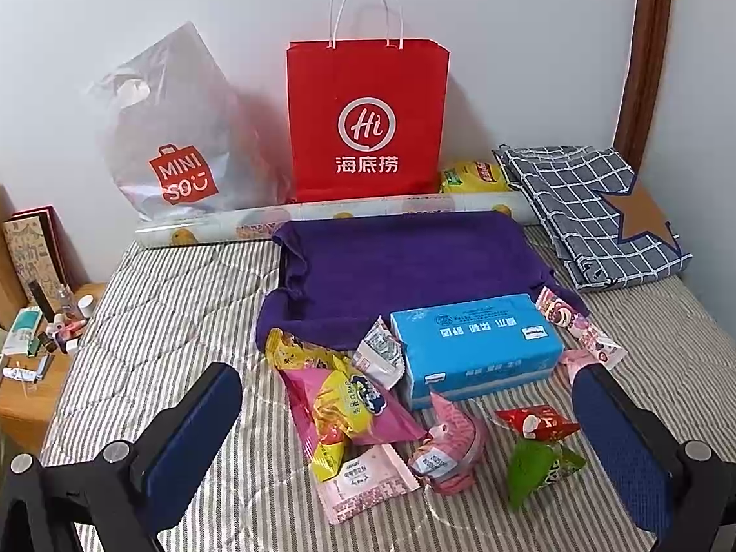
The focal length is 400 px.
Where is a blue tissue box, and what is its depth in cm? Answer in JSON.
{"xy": [463, 351], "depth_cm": 34.9}
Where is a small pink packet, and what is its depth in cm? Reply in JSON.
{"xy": [377, 476], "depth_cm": 28.3}
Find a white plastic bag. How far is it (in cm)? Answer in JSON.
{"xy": [176, 138], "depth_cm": 46.3}
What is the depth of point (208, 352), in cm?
39.4
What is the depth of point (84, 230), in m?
0.643
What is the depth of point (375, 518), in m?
0.268
